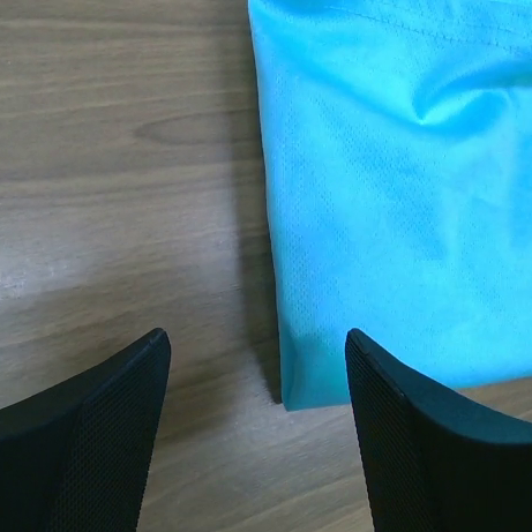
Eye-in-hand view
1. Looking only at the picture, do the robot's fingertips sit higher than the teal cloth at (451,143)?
no
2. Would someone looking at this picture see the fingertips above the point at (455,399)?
yes
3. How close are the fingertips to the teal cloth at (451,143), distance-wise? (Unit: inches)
5.1
